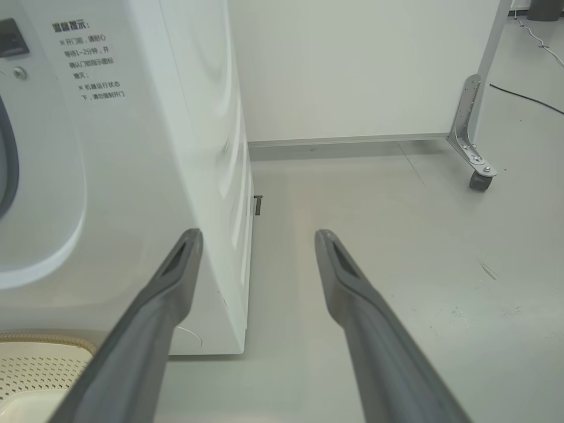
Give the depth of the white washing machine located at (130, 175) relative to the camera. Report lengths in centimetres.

21.7

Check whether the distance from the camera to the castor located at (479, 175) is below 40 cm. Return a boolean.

False

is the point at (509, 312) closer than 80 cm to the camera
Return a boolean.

True

